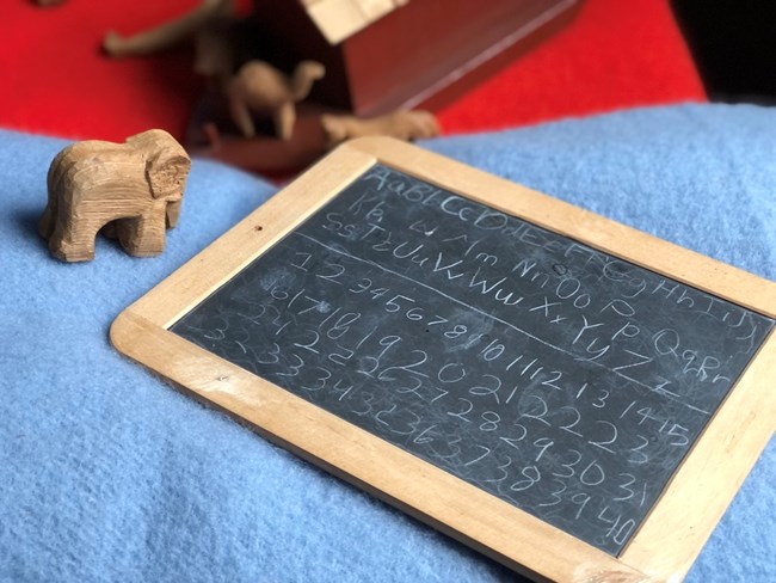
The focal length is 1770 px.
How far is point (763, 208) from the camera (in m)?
0.717
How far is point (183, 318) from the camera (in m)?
0.664
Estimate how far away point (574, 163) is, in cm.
75.3
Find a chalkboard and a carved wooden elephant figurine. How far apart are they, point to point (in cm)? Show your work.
Chalkboard: pixel (486, 350), depth ≈ 64.9 cm
Carved wooden elephant figurine: pixel (115, 195), depth ≈ 67.2 cm
Offset across the image ≈ 15.2 cm
Depth offset = 67.2 − 64.9 = 2.3 cm
Straight-line distance = √(offset across the image² + depth offset²) = √(15.2² + 2.3²) = 15.4 cm
